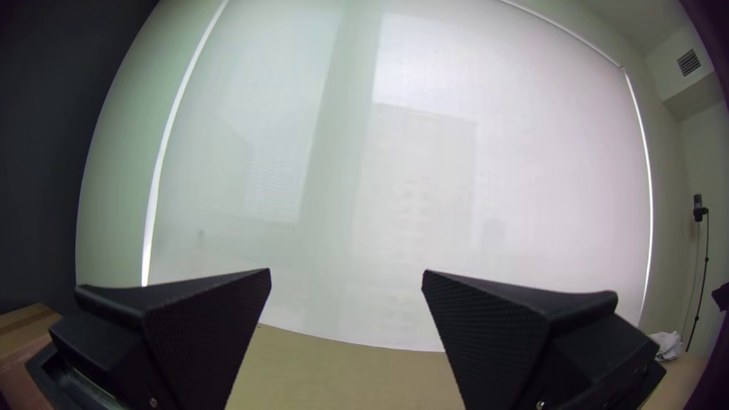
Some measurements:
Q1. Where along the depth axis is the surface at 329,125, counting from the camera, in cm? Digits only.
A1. 62.3

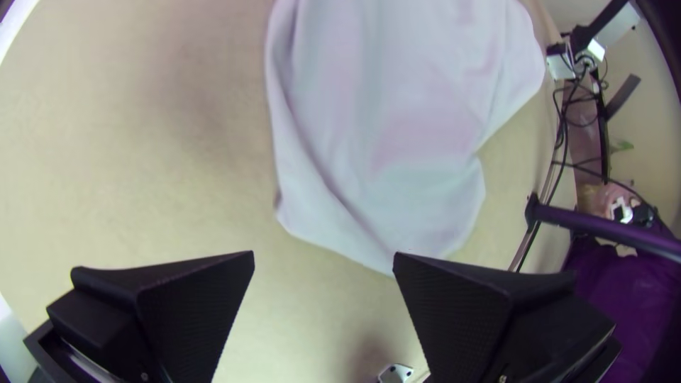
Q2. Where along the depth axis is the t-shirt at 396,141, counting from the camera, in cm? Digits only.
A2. 18.9

